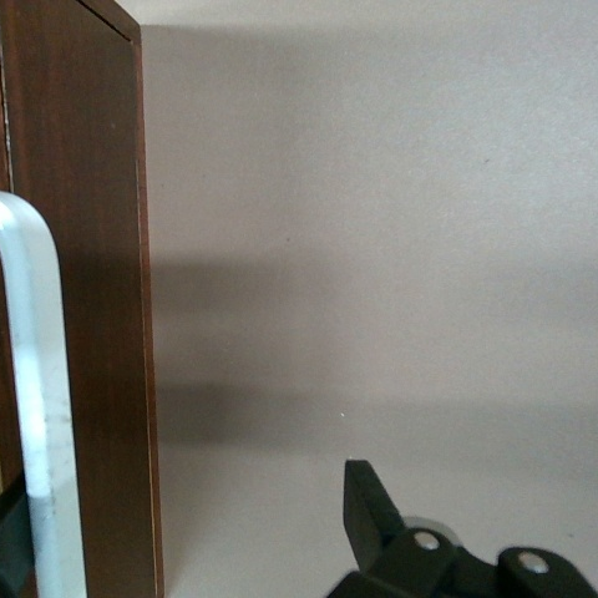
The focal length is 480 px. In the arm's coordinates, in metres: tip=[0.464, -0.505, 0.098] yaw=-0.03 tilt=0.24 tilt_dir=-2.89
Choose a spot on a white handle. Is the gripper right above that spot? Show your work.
White handle: at (18, 227)
Where the gripper would land: (260, 385)
Offset right in the picture ~ -0.031 m
Offset up in the picture ~ 0.088 m
Picture right, in the arm's axes = (cos(yaw), sin(yaw)) = (cos(-0.03), sin(-0.03)) = (1.000, -0.030)
Picture up, in the arm's axes = (-sin(yaw), cos(yaw)) = (0.030, 1.000)
Move = offset right * picture right + offset up * picture up = -0.031 * (1.000, -0.030) + 0.088 * (0.030, 1.000) = (-0.028, 0.089) m
Target = tip + move = (0.464, -0.505) + (-0.028, 0.089) = (0.436, -0.416) m
Length of the move = sqrt((-0.028)**2 + 0.089**2) = 0.093 m
Lined up (within 0.02 m)? 0.093 >= 0.02, so no
